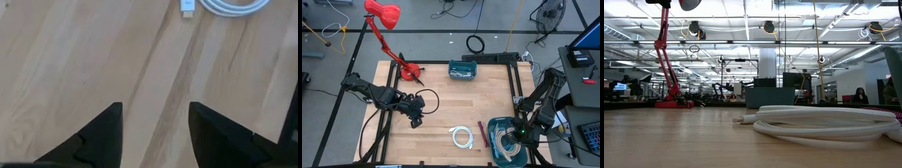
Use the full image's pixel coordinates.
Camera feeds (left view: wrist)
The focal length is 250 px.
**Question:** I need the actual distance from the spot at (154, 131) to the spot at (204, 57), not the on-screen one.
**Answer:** 12.4 cm

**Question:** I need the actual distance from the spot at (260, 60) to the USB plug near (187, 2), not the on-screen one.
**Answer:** 14.2 cm

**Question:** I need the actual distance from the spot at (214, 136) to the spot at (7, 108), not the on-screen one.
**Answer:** 28.3 cm

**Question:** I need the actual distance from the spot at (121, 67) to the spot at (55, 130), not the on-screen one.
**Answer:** 11.5 cm

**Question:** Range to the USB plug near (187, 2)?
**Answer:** 33.7 cm

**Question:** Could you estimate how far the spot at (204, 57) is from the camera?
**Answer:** 35.3 cm

